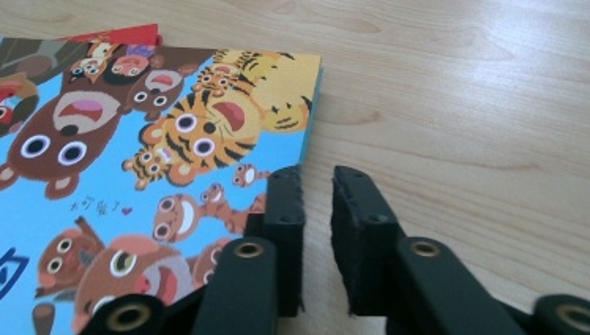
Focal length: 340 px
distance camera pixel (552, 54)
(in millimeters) The camera is 168 mm from pixel (552, 54).
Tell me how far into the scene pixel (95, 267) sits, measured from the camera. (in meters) Looks like 0.107 m.
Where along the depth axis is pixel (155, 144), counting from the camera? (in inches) The depth is 5.2 in.
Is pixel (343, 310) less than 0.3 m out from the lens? Yes
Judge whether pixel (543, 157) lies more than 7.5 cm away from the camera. Yes
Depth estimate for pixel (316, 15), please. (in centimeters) It's about 20.1 cm away.
